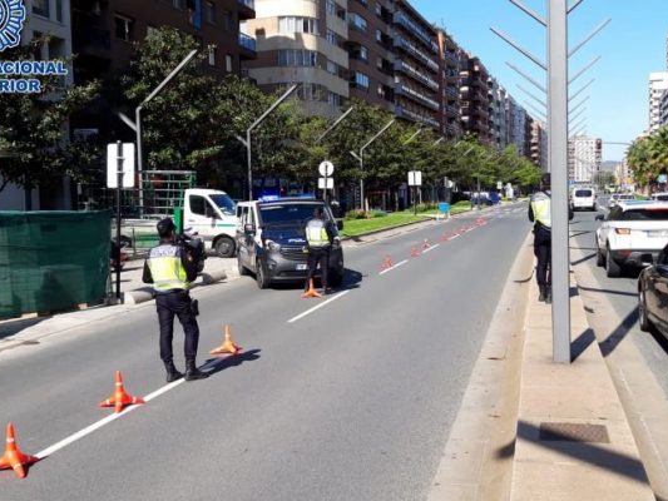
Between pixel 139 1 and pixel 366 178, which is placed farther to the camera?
pixel 366 178

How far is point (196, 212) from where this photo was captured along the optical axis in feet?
87.0

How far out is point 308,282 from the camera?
15.7 m

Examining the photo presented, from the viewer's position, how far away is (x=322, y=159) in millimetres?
48634

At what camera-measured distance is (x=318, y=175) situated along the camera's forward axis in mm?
49594

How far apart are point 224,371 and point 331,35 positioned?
70.8m

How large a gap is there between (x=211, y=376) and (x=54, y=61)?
1801 cm

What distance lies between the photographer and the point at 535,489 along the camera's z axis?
4.73m

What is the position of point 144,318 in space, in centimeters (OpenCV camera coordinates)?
(-333, 120, 1383)

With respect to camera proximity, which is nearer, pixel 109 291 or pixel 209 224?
pixel 109 291

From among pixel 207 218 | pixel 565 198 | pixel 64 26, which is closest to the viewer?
pixel 565 198

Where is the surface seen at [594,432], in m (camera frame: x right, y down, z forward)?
(1.90, 1.33, 5.86)

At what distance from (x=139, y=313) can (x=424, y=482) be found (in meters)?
10.1

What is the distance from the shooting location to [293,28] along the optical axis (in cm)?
6935

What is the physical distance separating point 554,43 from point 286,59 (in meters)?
63.0

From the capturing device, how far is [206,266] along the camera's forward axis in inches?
901

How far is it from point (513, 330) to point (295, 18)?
204ft

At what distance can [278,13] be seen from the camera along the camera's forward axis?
69302mm

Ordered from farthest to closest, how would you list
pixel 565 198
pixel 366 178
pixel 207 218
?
1. pixel 366 178
2. pixel 207 218
3. pixel 565 198

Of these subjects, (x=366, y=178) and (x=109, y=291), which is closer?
(x=109, y=291)

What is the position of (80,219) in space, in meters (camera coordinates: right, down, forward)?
(-4.80, -0.58, 14.89)

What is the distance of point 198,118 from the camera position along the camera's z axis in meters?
34.8

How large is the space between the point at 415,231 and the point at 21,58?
900 inches
